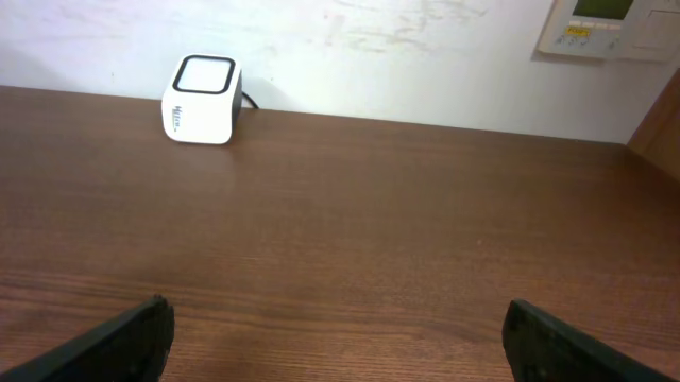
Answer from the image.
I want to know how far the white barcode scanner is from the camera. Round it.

45 cm

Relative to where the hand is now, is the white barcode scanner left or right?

left

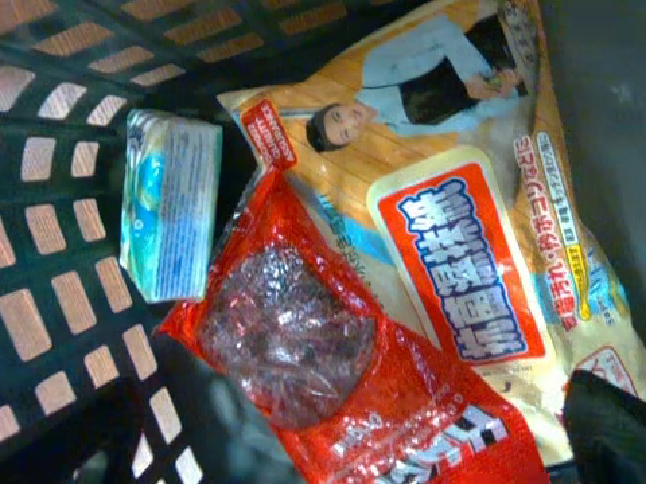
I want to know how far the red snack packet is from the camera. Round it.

17 cm

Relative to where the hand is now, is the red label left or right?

right

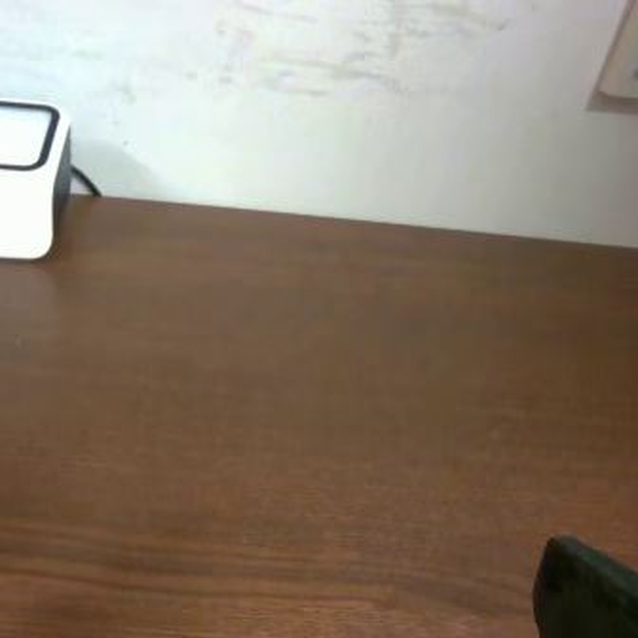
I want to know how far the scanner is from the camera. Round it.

45 cm

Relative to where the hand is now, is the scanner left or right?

left

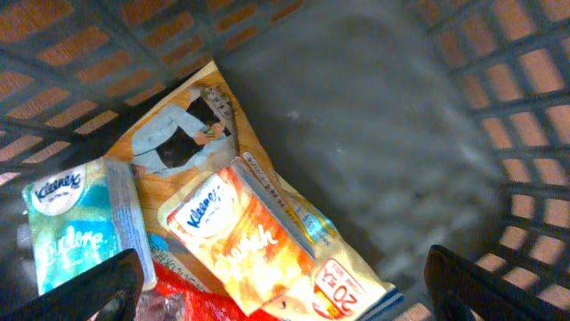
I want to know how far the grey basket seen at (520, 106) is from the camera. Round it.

19 cm

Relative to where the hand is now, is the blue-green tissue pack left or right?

left

